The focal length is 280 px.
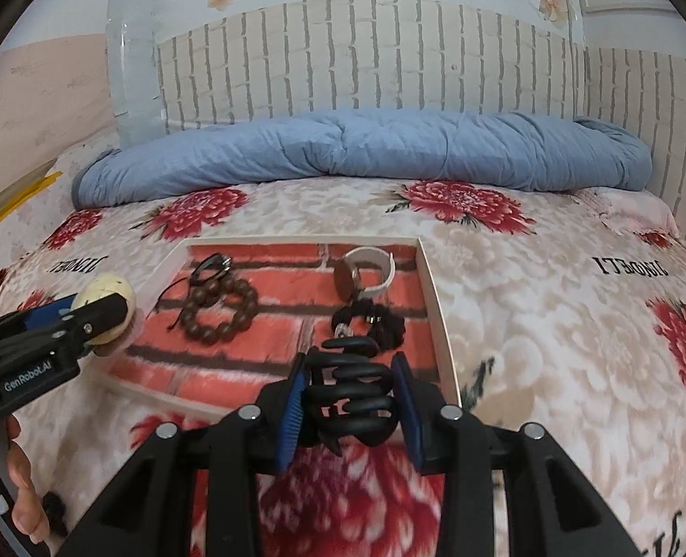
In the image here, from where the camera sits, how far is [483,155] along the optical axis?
0.569m

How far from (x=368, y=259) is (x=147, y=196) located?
72.7cm

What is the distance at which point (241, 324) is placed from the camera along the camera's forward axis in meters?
0.261

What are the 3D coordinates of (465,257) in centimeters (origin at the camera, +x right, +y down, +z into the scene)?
(16.4, -2.8, 35.4)

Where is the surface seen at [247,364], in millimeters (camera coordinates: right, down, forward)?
(-85, 76, 235)

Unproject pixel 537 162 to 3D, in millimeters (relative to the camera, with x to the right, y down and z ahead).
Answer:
(484, -295, 545)

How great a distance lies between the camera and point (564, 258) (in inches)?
13.61

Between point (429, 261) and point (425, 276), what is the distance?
67mm

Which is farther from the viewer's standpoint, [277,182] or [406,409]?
[277,182]

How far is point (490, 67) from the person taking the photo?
2.444ft

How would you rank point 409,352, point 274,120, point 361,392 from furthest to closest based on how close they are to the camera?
1. point 274,120
2. point 409,352
3. point 361,392

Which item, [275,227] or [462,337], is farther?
[275,227]

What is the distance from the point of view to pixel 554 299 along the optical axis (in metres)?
0.274

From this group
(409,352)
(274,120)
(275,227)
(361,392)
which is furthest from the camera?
(274,120)

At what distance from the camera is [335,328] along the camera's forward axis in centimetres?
25.7

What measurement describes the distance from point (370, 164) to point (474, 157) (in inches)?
9.80

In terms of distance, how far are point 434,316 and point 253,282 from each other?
0.209 m

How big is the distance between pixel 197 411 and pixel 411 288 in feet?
0.808

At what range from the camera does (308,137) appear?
0.612 metres

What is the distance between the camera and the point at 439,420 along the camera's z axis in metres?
0.069

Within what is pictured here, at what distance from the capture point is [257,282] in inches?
12.98

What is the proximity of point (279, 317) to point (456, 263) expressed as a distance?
0.230 metres
